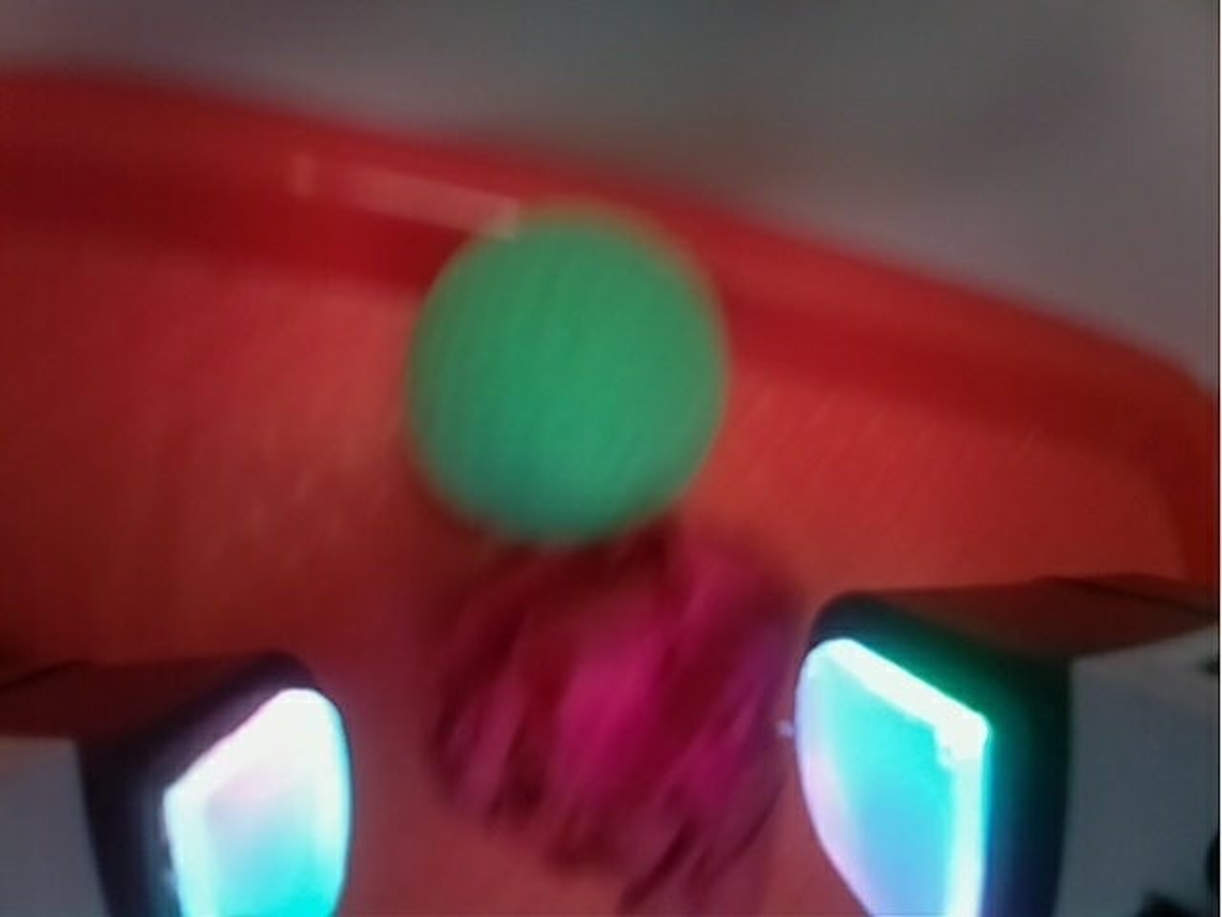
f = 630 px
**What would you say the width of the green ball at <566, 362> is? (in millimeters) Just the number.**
37

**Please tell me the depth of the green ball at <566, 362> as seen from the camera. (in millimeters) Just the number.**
69

